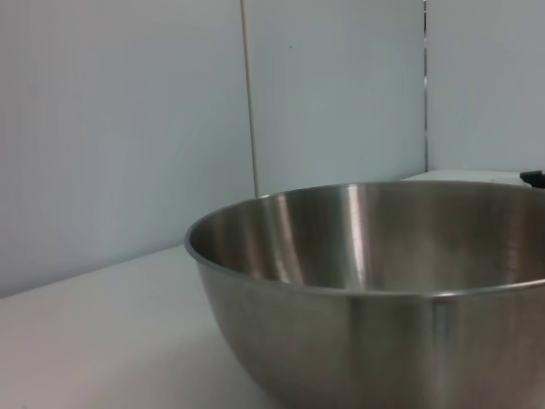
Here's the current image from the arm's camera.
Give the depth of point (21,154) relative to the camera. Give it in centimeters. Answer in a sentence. Point (21,154) appears at a camera distance of 50.2cm.
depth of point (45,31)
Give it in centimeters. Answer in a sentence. The distance between the lens and point (45,31) is 50.5cm.
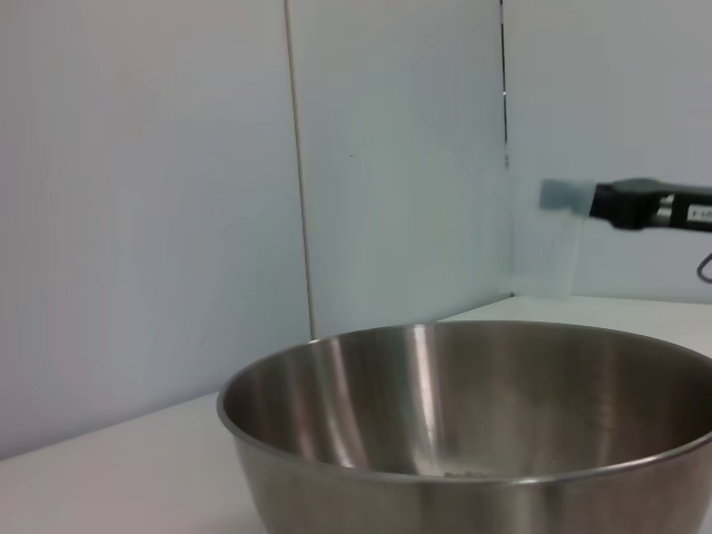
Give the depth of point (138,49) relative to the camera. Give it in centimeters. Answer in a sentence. Point (138,49) appears at a camera distance of 55.4cm.
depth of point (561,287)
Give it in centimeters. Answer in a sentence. The distance between the lens and point (561,287) is 93.3cm.
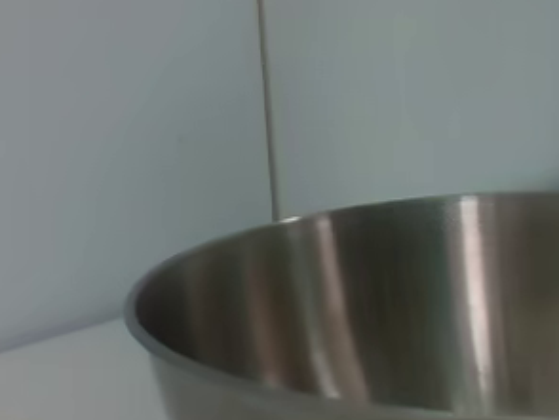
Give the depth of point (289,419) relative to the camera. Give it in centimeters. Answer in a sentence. Point (289,419) appears at a camera distance of 20.7cm.
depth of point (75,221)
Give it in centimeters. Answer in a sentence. The distance between the lens and point (75,221) is 60.7cm.
